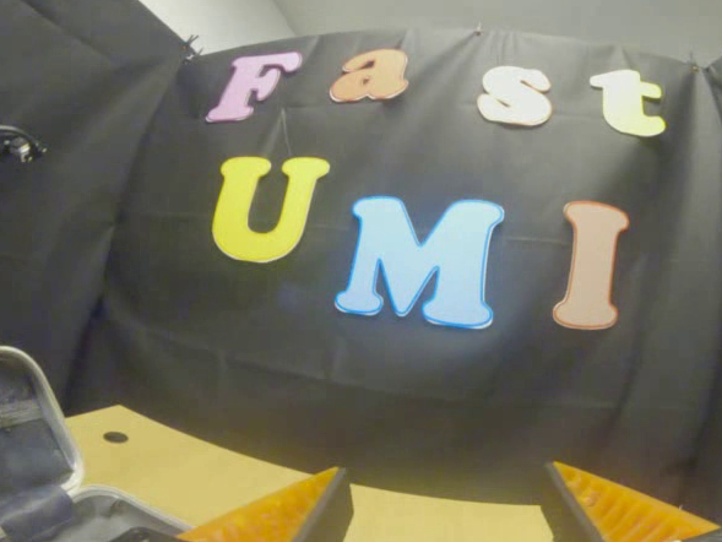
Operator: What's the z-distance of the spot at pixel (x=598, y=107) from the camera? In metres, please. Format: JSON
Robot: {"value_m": 0.741}
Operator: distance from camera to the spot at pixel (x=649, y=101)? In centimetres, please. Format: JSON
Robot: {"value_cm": 70.7}
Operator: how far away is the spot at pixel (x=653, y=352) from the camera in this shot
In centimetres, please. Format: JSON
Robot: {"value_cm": 61.0}
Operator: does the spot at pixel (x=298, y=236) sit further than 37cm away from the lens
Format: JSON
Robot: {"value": true}
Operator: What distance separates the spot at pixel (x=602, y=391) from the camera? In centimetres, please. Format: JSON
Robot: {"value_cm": 63.9}
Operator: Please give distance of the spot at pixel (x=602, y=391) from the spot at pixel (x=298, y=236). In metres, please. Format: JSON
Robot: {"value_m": 0.772}
